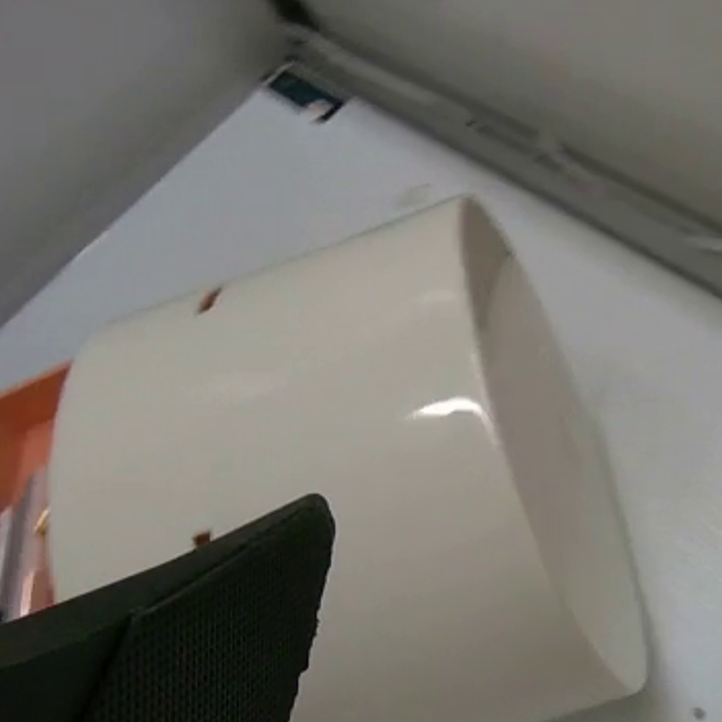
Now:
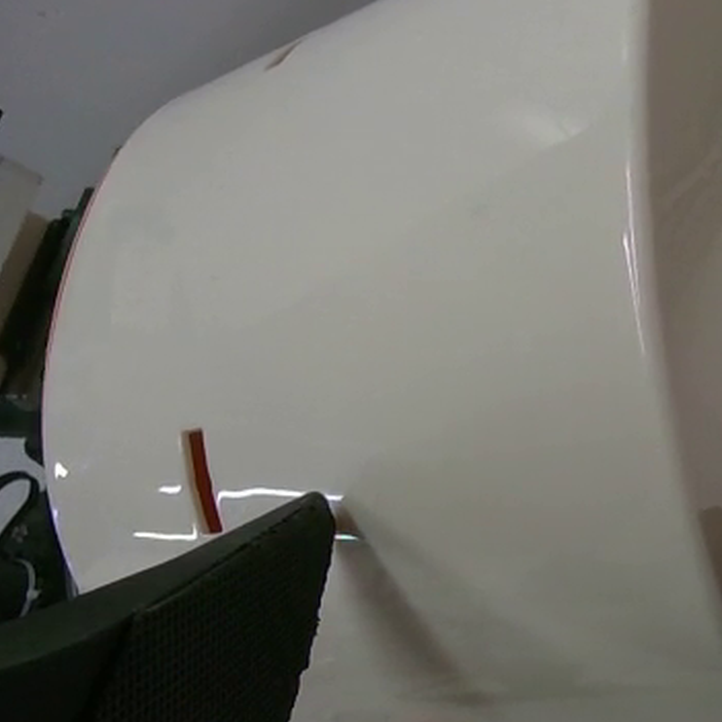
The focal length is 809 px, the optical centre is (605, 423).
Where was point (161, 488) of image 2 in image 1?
hidden
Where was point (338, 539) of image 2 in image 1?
moved
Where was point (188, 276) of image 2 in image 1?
[218, 417]
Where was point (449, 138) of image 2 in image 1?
[402, 329]
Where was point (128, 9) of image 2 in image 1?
out of view
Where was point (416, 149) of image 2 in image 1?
[381, 335]
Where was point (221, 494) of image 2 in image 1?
hidden
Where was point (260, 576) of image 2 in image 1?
on the gripper
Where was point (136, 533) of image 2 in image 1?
hidden
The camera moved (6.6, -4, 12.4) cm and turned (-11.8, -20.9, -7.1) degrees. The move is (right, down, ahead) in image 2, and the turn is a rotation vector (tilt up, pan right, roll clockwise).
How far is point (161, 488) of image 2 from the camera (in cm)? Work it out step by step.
Same point in image 1: hidden, so can't triangulate
Depth ≈ 16.8 cm
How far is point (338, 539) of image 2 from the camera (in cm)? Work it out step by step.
Same point in image 1: it moved, so can't triangulate
Depth ≈ 15.0 cm
